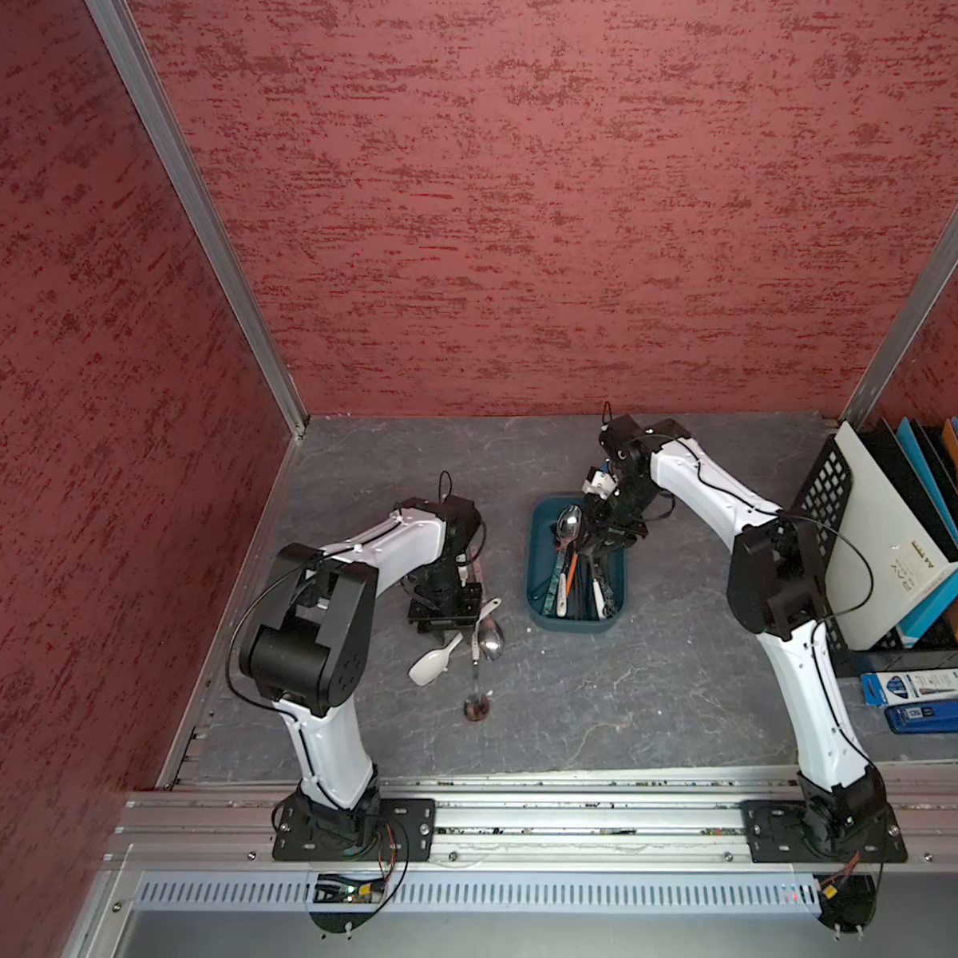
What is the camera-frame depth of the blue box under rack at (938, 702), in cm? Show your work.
Actual size ≈ 9.0 cm
Edge pixels: (936, 670), (940, 734)
Apparent size = √((940 - 936)² + (734 - 670)²) = 64 px
Focal length ≈ 580 px
Distance from the camera = focal length · actual size / apparent size = 580 · 9.0 / 64 = 81.6 cm
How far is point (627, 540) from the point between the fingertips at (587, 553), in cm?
8.6
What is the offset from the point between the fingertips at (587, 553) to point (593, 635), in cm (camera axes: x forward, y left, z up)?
-3.0, -0.8, -12.8
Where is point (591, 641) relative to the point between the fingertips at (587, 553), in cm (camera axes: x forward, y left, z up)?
-3.3, -0.4, -13.6
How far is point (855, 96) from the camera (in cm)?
79.0
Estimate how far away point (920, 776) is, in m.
0.823
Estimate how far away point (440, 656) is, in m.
0.898
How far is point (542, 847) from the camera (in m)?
0.744
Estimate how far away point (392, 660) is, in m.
0.900
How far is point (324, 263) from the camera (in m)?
0.989
